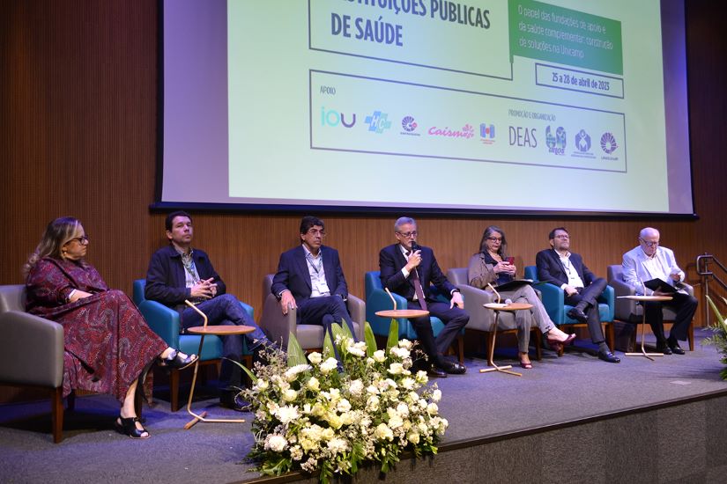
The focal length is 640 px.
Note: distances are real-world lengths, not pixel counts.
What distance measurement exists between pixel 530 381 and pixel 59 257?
2.80m

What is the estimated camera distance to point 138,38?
4.07 m

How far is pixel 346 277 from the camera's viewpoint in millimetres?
4824

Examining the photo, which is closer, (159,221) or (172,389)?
(172,389)

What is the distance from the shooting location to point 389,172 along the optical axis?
4863mm

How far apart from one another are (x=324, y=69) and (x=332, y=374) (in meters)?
2.88

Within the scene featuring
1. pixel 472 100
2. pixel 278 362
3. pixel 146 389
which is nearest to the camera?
pixel 278 362

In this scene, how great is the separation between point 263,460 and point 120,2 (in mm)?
3088

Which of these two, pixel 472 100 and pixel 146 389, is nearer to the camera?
pixel 146 389

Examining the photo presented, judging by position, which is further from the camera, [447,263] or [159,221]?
[447,263]

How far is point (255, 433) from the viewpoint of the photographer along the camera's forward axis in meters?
2.29

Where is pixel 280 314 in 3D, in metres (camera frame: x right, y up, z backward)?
(-0.49, -0.43, -3.85)

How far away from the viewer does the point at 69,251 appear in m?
3.17

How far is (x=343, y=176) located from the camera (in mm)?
4684

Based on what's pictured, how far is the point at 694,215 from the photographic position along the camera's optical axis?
6684mm

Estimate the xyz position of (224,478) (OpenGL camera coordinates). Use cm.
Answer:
(-47, -80, -219)

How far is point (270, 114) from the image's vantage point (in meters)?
4.39

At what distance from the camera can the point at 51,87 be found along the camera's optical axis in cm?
382

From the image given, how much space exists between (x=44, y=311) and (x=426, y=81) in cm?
323

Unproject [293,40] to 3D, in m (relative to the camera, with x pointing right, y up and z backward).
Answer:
(-0.49, 1.40, -4.47)

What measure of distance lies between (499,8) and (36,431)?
4625 millimetres

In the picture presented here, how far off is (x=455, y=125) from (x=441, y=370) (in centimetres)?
200

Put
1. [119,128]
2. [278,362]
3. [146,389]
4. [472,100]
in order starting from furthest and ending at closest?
[472,100]
[119,128]
[146,389]
[278,362]
